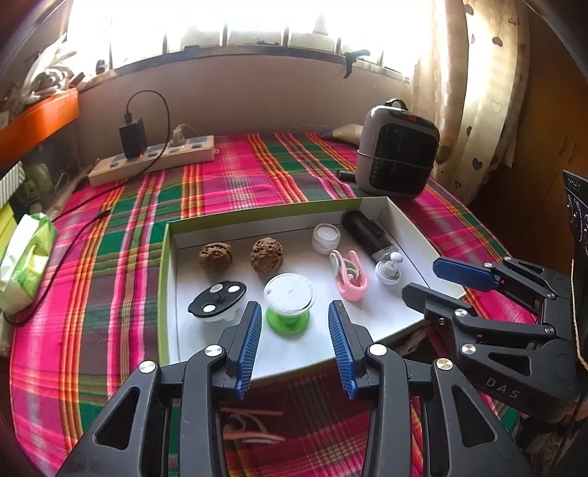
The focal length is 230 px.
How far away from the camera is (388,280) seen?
0.193m

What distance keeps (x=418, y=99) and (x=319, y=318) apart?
22.43 inches

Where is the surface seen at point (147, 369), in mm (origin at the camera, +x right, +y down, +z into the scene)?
(-53, 43, 61)

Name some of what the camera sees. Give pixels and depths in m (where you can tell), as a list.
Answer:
- grey heater (397, 160): 0.267 m
- clear jar (325, 237)
- green tissue pack (24, 257)
- white knob (388, 270): 0.192 m
- black charger (132, 139): 0.283 m
- pink clip (351, 276): 0.185 m

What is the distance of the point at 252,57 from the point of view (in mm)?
360

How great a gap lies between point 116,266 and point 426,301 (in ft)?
0.897

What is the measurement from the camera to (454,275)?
14.6 centimetres

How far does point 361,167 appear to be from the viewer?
29.1cm

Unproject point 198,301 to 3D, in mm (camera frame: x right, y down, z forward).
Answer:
(-71, 39, 154)

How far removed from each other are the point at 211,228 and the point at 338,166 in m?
0.267

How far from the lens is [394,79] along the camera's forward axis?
47.3cm

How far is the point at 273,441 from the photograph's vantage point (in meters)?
0.096

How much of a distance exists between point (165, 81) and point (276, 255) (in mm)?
478

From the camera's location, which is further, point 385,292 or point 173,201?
point 173,201

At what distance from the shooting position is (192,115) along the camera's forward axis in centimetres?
40.9

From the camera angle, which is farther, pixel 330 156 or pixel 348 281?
pixel 330 156

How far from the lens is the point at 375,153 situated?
0.266 metres

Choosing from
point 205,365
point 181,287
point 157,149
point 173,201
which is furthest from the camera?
point 157,149
